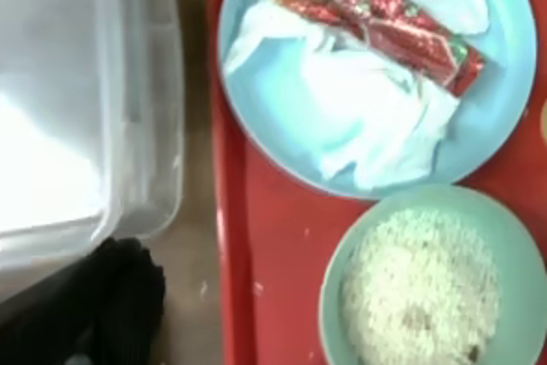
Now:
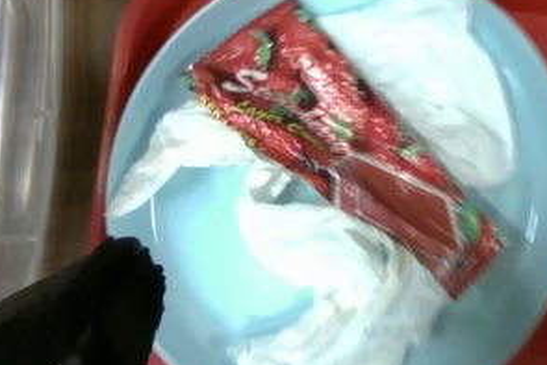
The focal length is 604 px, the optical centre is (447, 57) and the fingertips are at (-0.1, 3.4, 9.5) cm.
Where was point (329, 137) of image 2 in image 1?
[356, 11]
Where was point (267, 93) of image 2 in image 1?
out of view
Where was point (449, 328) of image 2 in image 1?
[460, 136]
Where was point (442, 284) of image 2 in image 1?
[448, 90]
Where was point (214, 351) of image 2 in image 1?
[304, 161]
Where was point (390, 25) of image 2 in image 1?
out of view
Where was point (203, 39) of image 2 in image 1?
out of view
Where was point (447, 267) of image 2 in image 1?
[450, 79]
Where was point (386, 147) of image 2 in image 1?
[395, 12]
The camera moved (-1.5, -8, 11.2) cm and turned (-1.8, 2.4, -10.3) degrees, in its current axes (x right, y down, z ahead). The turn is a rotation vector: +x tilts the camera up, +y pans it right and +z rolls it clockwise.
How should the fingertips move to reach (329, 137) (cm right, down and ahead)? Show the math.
Match in image 1: (356, 11)
Lens distortion: small
Corrected for the turn = (356, 11) rotated by (1.8, -2.4, 10.3) degrees = (341, -26)
Disparity in y = -26 - 137 = -163 px
Pixels from centre = -26 - 57 = -83 px
Depth = (focal length * move down - pixels from centre * move ahead) / disparity = (604 * (-8) - (-83) * 11.2) / (-163) = (-4832 - (-929.6)) / (-163) = -3902.4 / (-163) = 23.9 cm
Right of the camera = (x - centre x) * depth / focal length = (329 - 447) * 23.9 / 604 = -4.7 cm
Down from the camera = (y - centre y) * depth / focal length = (137 - 57) * 23.9 / 604 = 3.2 cm
Offset = (right, down, depth) - fingertips = (-4.7, 3.2, 23.9) - (-0.1, 3.4, 9.5) = (-4.6, -0.2, 14.4) cm
Would the fingertips close on that exact spot? no
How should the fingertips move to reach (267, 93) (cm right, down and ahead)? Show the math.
Match in image 1: out of view, so can't triangulate
Depth ~ 23.4 cm
Right of the camera = (x - centre x) * depth / focal length = (267 - 447) * 23.4 / 604 = -7.0 cm
Down from the camera = (y - centre y) * depth / focal length = (93 - 57) * 23.4 / 604 = 1.4 cm
Offset = (right, down, depth) - fingertips = (-7.0, 1.4, 23.4) - (-0.1, 3.4, 9.5) = (-6.9, -2.0, 13.9) cm
Would the fingertips close on that exact spot? no
